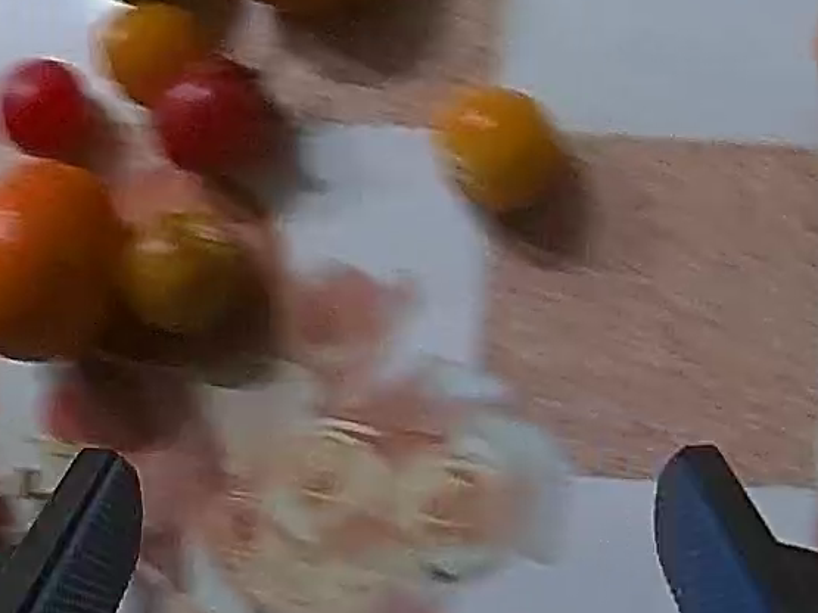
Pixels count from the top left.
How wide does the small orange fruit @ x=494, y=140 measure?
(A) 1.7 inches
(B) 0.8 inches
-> B
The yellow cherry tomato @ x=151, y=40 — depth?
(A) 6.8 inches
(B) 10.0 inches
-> A
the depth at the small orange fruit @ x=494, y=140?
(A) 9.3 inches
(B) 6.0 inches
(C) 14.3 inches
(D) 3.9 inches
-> B
